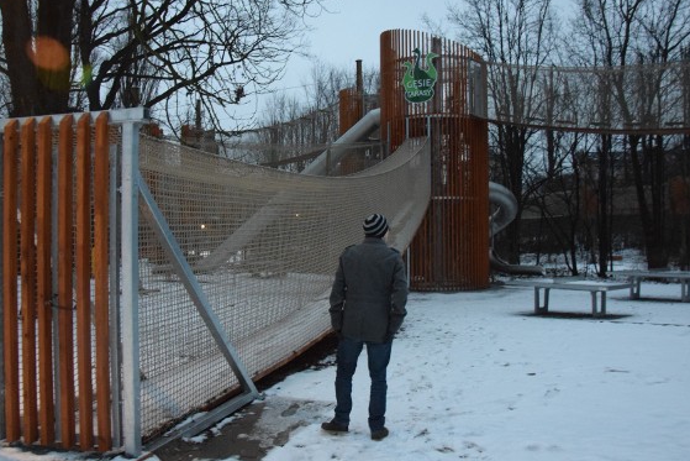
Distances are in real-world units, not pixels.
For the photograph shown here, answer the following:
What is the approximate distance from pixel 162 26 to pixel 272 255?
19.3ft

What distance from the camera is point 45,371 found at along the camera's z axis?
4.49 meters

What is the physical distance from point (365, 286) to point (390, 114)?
12.1 meters

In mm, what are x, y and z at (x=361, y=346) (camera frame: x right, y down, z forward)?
(110, 799, 4953)

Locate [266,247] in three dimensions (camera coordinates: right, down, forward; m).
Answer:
(-0.72, 0.16, 6.57)

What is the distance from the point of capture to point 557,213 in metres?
36.6

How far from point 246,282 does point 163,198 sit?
1526 millimetres

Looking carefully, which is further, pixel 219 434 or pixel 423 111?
pixel 423 111

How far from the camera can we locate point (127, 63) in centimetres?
1177

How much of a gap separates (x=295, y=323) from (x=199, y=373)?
210 centimetres

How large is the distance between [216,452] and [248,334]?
1.83m

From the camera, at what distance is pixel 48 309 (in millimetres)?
4513

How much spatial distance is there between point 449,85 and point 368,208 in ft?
22.2

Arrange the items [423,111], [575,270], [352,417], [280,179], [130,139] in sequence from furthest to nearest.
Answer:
[575,270], [423,111], [280,179], [352,417], [130,139]

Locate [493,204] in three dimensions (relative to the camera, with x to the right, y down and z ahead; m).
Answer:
(4.33, -0.76, 21.04)

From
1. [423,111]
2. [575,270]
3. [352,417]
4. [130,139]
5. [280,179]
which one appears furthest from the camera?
[575,270]

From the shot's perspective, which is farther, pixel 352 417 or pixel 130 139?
pixel 352 417

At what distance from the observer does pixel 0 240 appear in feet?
15.3

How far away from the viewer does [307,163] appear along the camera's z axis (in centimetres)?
1922

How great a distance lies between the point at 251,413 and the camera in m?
5.48

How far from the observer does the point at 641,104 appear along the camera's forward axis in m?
15.5

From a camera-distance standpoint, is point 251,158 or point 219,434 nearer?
point 219,434

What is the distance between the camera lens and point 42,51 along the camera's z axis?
857 cm
